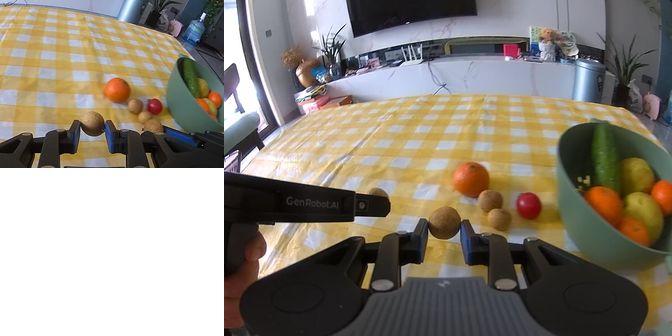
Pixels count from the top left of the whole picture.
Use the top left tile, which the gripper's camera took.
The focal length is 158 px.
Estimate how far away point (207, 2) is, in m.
1.893
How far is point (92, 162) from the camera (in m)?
0.193
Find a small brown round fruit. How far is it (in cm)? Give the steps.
Location: (92, 123)
Edge pixels: (92, 111), (92, 136)
Size in pixels = 136 - 111 = 25 px
Actual size ≈ 2.4 cm
Depth = focal length · actual size / size in pixels = 158 · 2.4 / 25 = 15.2 cm
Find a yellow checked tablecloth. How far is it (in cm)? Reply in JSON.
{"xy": [9, 72], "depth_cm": 25.1}
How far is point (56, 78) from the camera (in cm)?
27.7
